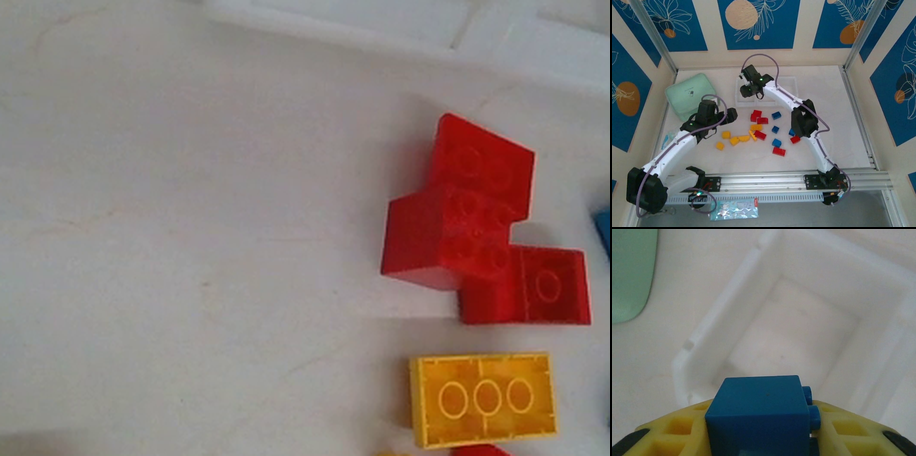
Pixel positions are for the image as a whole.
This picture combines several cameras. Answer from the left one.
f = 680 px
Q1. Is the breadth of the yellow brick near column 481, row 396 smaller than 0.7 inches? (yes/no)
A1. No

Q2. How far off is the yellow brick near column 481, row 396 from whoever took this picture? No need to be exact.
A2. Around 10 inches

